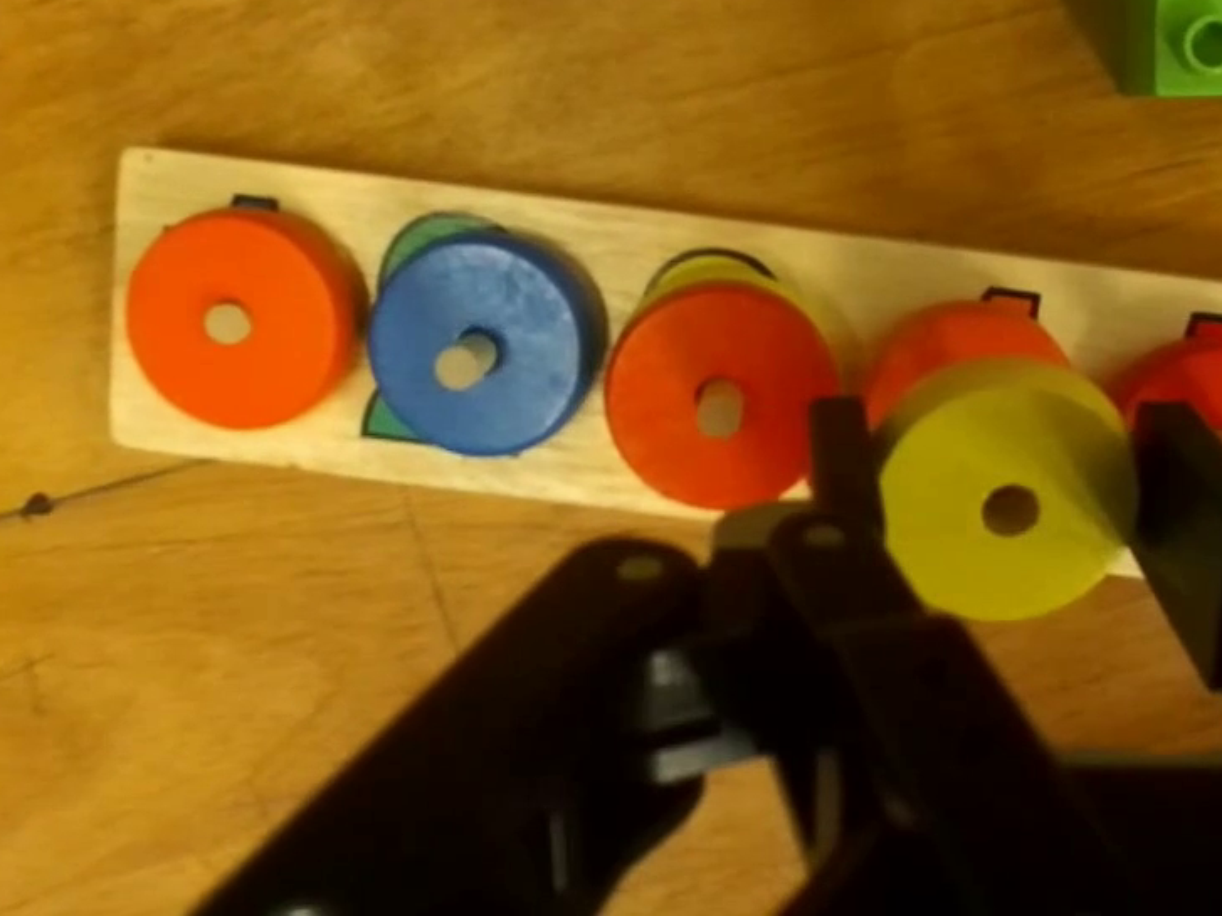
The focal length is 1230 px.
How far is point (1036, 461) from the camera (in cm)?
16.0
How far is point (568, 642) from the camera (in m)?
0.106
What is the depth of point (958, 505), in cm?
16.2
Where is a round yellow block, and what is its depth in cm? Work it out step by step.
Location: (1006, 468)
Opposite edges: (1008, 358), (1008, 619)
Size in pixels = 619 - 358 = 261 px
True size ≈ 3.5 cm
Distance = focal length * true size / size in pixels = 1230 * 3.5 / 261 = 16.5 cm
